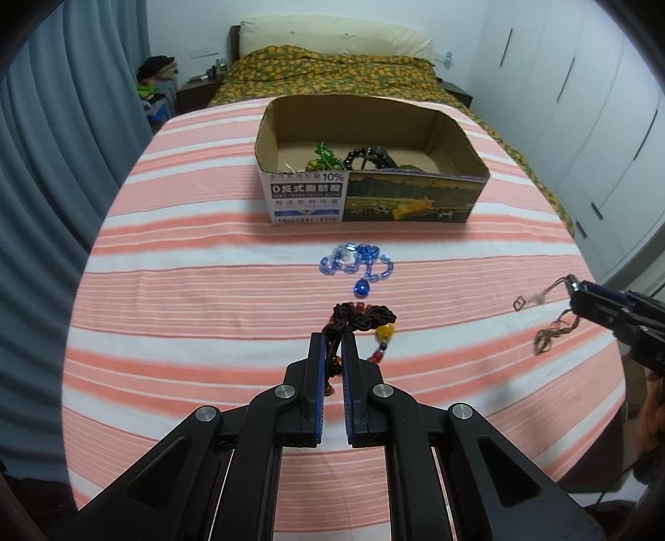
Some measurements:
1. Which is nearest the camera out of the spot at (510,188) and the spot at (538,260)?
The spot at (538,260)
2. Looking at this photo, what's the depth of the spot at (382,62)?
1.527 meters
3. How far does the camera sit from the spot at (203,266)?
0.266 meters
4. Checking: how far is the spot at (164,208) from my camera right now?
0.312 meters
5. Checking: how far is the spot at (397,74) from my camera right now?
1.502 meters
